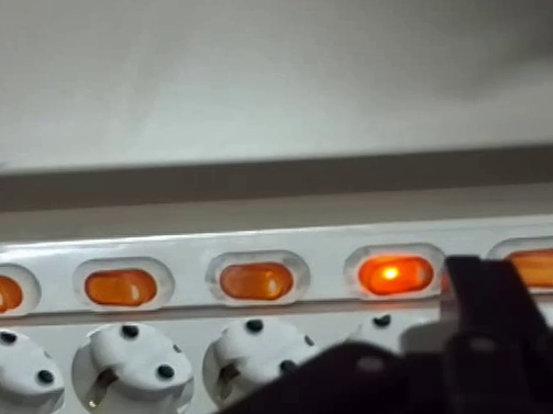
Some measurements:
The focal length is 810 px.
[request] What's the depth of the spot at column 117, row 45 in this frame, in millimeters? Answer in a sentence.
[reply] The spot at column 117, row 45 appears at a camera distance of 259 millimeters.
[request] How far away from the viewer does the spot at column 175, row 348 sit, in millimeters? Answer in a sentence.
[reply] Judging by eye, the spot at column 175, row 348 is 262 millimeters from the camera.
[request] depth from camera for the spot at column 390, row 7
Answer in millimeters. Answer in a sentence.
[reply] The distance from the camera to the spot at column 390, row 7 comes out to 246 millimeters.
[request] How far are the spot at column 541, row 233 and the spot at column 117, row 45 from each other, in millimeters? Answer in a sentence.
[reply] The 3D distance between the spot at column 541, row 233 and the spot at column 117, row 45 comes to 143 millimeters.
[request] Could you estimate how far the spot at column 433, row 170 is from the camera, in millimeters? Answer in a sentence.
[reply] The depth of the spot at column 433, row 170 is 263 millimeters.
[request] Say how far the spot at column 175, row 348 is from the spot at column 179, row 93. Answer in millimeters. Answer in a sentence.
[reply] A string stretched from the spot at column 175, row 348 to the spot at column 179, row 93 would measure 82 millimeters.
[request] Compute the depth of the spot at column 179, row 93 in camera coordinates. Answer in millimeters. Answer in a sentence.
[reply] The depth of the spot at column 179, row 93 is 262 millimeters.
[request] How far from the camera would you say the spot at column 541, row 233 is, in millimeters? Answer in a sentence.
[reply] From the lens, the spot at column 541, row 233 is about 230 millimeters away.
